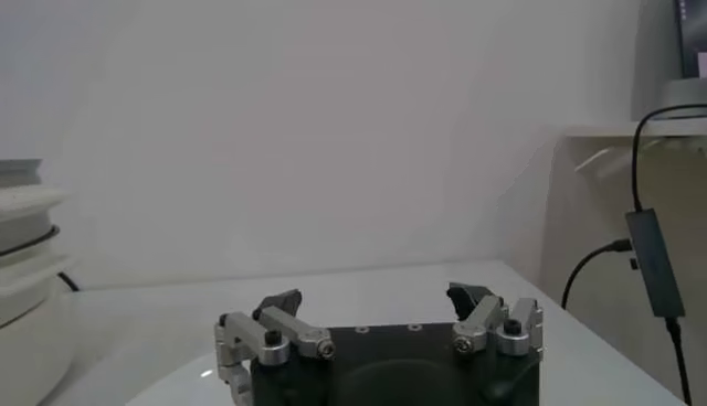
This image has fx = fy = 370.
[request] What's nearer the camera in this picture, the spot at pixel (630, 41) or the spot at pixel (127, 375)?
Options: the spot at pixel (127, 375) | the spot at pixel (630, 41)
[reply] the spot at pixel (127, 375)
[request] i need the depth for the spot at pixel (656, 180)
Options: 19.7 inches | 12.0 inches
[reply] 19.7 inches
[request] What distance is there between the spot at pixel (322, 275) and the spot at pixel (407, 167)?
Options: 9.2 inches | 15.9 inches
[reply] 9.2 inches
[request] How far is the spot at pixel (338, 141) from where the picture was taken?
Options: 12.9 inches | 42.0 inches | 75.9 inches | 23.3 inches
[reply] 23.3 inches
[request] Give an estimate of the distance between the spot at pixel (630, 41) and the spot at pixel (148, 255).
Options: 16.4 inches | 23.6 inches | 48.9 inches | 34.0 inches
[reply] 34.0 inches
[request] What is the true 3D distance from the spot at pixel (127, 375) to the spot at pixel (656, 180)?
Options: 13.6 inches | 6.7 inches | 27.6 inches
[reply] 27.6 inches
